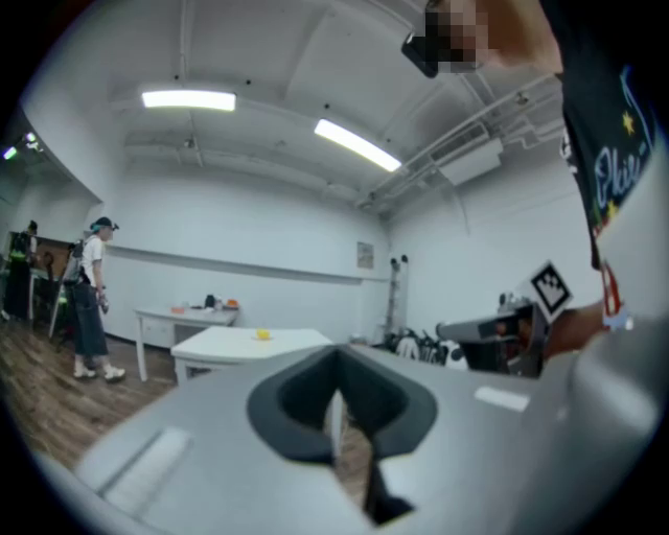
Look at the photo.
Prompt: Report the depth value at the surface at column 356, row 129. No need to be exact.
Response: 1.8m.

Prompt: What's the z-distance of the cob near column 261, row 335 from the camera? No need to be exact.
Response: 0.9m.

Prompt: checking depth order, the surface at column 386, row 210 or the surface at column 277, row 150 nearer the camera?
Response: The surface at column 277, row 150.

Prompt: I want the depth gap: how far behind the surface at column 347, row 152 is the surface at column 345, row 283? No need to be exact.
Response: 0.8m.

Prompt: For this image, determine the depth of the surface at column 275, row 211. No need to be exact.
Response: 2.5m.

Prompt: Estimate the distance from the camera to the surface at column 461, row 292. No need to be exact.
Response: 2.1m.

